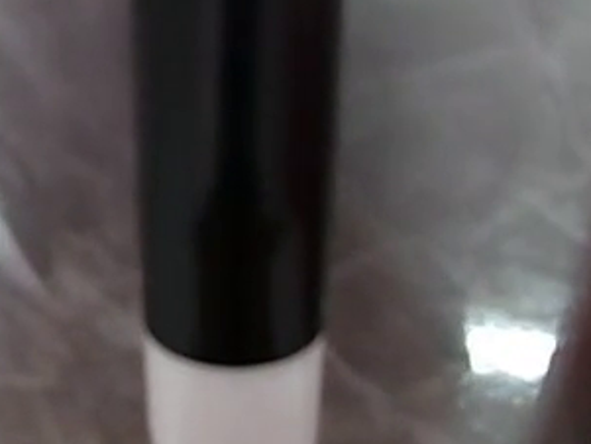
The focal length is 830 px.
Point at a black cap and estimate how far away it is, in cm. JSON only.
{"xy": [238, 4], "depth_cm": 5.0}
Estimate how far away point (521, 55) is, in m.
0.067
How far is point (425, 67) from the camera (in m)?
0.067
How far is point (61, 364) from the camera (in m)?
0.078
